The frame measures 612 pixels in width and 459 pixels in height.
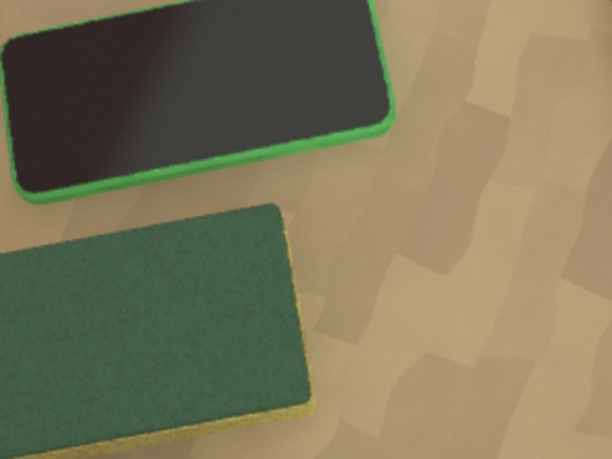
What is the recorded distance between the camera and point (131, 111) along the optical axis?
1.586 feet

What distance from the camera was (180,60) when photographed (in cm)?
48.9

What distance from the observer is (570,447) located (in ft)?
1.41

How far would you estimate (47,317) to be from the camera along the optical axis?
0.44 meters

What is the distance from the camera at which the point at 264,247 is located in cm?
44.1

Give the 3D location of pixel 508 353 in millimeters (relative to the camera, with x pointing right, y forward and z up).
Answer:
(71, 444, -43)

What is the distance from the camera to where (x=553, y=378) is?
0.44 m

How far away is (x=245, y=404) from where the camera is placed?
42.2cm

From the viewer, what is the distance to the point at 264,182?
47.7 cm
